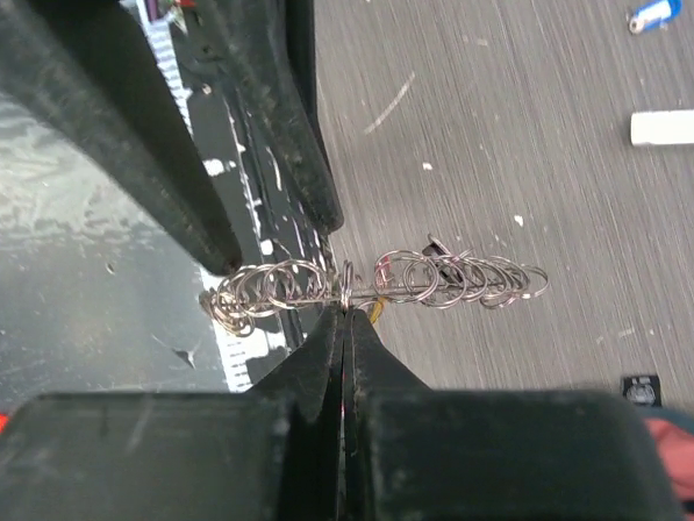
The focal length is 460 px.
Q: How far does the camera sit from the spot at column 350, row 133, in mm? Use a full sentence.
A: The distance from the camera to the spot at column 350, row 133 is 467 mm.
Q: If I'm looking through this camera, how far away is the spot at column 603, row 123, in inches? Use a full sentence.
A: The distance between the lens and the spot at column 603, row 123 is 17.7 in.
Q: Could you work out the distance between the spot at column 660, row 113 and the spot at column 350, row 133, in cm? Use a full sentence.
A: From the spot at column 660, row 113 to the spot at column 350, row 133 it is 29.6 cm.
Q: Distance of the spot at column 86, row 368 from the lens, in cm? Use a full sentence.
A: Looking through the camera, the spot at column 86, row 368 is about 47.7 cm away.
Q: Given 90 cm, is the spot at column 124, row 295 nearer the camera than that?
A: yes
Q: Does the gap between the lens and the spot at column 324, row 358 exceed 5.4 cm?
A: yes
